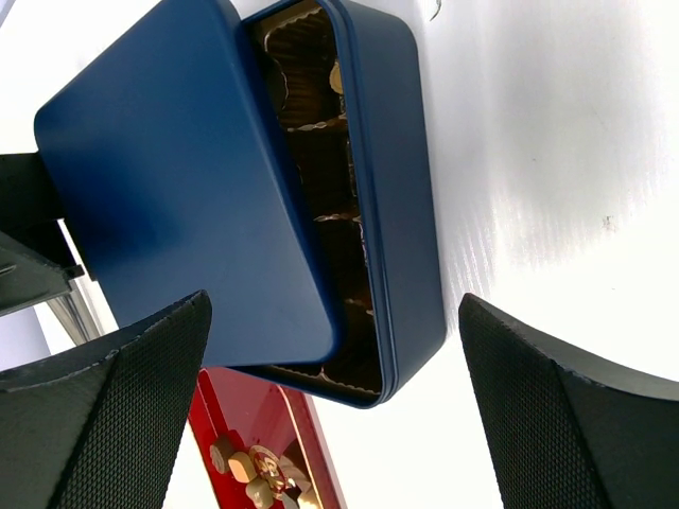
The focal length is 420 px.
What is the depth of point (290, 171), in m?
0.180
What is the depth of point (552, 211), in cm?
17.9
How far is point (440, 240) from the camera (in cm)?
21.5
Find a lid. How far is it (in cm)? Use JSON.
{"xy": [163, 151], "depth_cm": 21.1}
